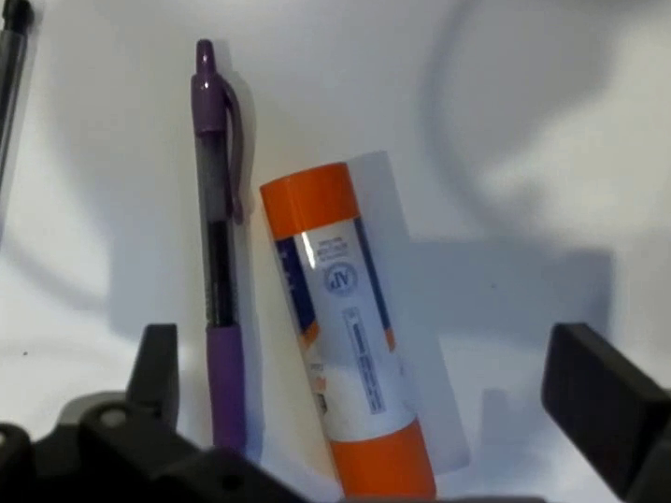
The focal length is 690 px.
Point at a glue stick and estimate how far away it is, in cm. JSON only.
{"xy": [339, 313], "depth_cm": 19.1}
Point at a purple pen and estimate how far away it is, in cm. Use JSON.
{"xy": [215, 103], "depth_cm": 21.8}
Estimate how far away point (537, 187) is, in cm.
22.4
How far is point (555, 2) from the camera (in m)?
0.222
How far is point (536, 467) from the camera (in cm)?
22.6
